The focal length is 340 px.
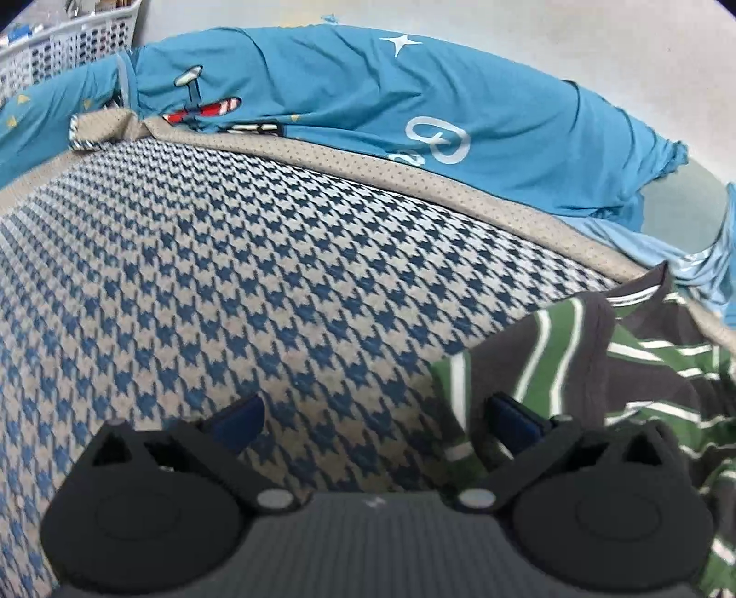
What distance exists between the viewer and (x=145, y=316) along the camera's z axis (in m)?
0.20

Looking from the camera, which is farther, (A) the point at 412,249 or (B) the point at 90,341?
(A) the point at 412,249

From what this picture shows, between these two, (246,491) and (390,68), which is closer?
(246,491)

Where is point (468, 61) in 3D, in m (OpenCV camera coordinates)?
(0.102, -0.283, 0.292)

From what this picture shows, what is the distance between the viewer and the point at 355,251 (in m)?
0.27

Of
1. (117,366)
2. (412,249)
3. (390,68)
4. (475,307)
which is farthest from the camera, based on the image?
(390,68)

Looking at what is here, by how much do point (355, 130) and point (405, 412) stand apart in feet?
1.08

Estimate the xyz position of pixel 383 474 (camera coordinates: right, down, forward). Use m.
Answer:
(0.004, 0.082, 0.167)

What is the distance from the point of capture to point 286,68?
34.4 centimetres

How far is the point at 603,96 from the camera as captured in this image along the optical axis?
0.30m

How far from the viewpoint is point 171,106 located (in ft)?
1.36

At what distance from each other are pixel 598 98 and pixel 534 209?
0.552 feet

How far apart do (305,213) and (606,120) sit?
339mm

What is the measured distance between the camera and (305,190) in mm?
329

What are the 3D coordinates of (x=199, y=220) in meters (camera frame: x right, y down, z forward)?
(-0.163, -0.089, 0.278)

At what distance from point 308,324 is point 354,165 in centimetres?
22.1

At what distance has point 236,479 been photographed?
0.211ft

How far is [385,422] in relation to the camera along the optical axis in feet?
0.61

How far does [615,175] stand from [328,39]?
1.219 feet

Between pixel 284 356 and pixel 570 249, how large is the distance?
0.29 m

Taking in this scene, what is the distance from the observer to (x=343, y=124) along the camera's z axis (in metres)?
0.36

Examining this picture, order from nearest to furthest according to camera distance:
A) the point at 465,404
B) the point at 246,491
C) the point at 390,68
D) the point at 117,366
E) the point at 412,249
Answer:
the point at 246,491, the point at 465,404, the point at 117,366, the point at 412,249, the point at 390,68

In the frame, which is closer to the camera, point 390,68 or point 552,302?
point 552,302
